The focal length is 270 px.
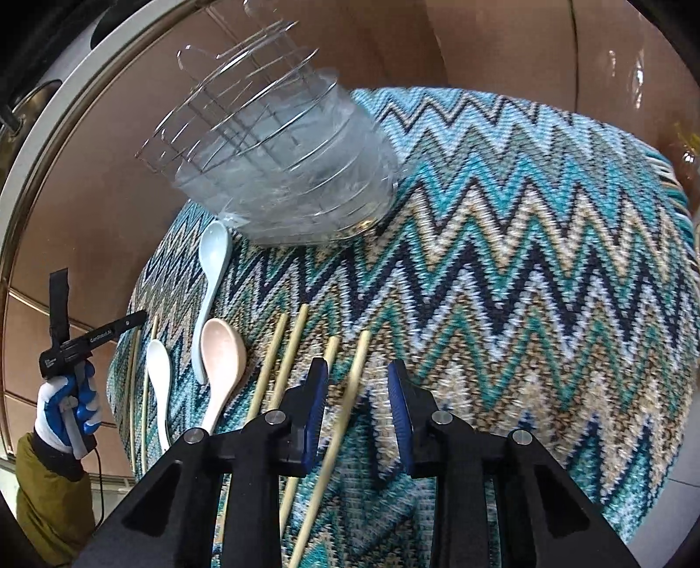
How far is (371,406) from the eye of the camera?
13.3 cm

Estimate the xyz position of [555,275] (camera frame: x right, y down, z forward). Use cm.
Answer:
(10.7, -1.2, 11.6)

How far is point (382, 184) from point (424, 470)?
0.490 feet

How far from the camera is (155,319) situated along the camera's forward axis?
25.9cm

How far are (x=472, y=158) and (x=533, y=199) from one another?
0.057 metres

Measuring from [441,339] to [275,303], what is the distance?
0.117m

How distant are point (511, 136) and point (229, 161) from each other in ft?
0.665

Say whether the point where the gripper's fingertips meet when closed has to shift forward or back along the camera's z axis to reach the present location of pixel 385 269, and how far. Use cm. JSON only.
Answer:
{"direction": "forward", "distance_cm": 3.2}

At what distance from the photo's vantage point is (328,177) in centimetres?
13.0

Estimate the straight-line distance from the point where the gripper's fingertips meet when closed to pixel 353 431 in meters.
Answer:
0.035

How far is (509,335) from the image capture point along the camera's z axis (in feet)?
0.384

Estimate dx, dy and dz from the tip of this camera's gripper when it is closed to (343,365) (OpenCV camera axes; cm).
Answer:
(-0.8, 0.1, 2.0)

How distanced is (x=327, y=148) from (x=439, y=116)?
15.3cm

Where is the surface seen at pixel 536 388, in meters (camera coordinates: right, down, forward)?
(0.085, 0.043, 0.101)

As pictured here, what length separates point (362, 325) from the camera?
6.06 inches

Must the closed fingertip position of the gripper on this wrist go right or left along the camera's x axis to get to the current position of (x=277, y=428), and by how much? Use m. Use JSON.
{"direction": "left", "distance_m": 0.025}

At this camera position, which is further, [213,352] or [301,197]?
[213,352]

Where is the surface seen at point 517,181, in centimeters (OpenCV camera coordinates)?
(10.8, -7.7, 14.5)

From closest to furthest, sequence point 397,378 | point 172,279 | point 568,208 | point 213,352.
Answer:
point 397,378, point 568,208, point 213,352, point 172,279

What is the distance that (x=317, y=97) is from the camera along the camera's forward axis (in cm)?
9.8

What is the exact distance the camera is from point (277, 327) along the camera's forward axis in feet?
0.568

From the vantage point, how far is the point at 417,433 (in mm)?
71

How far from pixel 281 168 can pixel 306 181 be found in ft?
0.051

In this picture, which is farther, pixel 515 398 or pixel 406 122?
pixel 406 122

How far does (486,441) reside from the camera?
0.214 feet

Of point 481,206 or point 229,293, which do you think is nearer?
point 481,206

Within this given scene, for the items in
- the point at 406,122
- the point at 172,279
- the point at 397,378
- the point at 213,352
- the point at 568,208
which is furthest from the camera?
the point at 172,279
